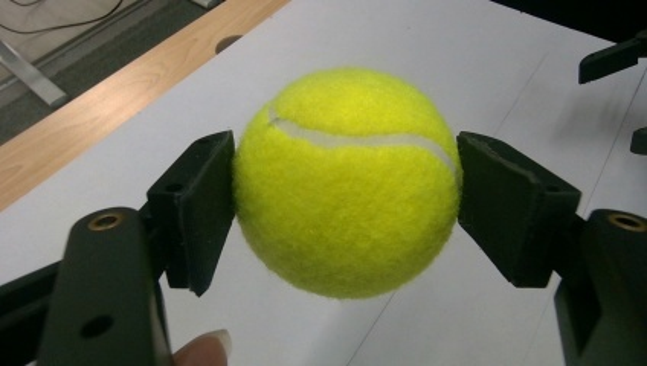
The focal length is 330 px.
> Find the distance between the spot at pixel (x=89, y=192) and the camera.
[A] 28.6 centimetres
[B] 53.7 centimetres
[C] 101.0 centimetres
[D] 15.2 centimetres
[A] 28.6 centimetres
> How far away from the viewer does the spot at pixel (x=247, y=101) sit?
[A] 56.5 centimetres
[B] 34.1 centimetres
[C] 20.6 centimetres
[B] 34.1 centimetres
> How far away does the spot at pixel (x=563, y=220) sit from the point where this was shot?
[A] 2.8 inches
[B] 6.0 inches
[A] 2.8 inches
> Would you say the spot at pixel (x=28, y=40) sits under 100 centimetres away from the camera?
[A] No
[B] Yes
[A] No
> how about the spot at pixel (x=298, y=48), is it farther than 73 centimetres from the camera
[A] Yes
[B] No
[B] No
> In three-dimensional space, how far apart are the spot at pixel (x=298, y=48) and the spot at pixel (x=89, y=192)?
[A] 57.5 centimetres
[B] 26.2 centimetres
[B] 26.2 centimetres
